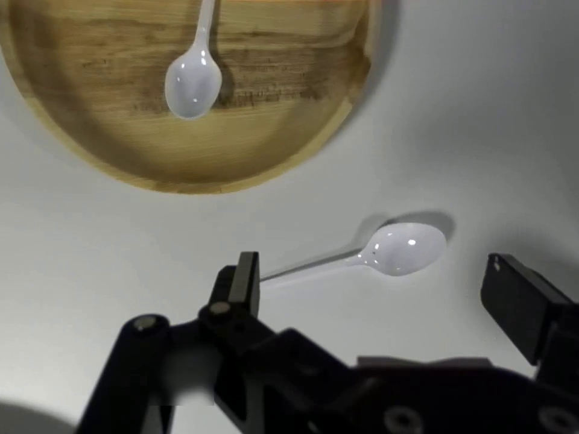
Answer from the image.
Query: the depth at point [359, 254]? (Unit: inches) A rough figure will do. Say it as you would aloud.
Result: Twelve inches
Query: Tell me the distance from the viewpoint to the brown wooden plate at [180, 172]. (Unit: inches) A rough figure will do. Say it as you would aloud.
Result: Eleven inches
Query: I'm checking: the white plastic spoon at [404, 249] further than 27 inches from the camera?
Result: Nope
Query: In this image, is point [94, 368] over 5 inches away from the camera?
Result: Yep
